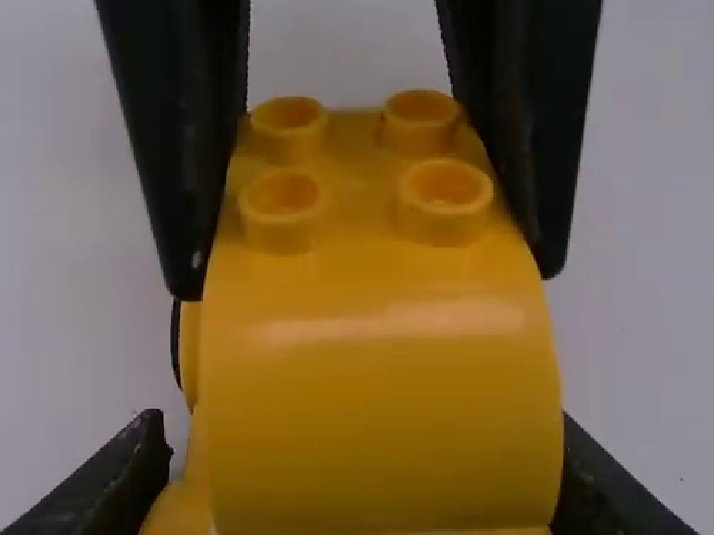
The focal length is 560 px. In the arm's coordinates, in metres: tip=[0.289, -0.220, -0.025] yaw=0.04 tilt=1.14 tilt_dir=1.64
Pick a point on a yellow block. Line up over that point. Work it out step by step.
Yellow block: at (376, 370)
Going straight down, the gripper lands at: (332, 445)
Gap right in the image ≈ 0.008 m
Gap up in the image ≈ -0.008 m, after correcting for the viewing angle (in raw pixels, the point is above the landing spot)
Image right, in the arm's axes = (cos(yaw), sin(yaw)) = (cos(0.04), sin(0.04)) = (0.999, 0.040)
Image up, in the arm's axes = (-sin(yaw), cos(yaw)) = (-0.040, 0.999)
Move = gap right × image right + gap up × image up = 0.008 × (0.999, 0.040) + (-0.008) × (-0.040, 0.999) = (0.008, -0.008) m
New position = tip + move = (0.289, -0.220) + (0.008, -0.008) = (0.297, -0.228) m
Length of the move = √(0.008² + (-0.008)²) = 0.011 m
Lined up already (within 0.02 m)? 0.011 < 0.02, so yes
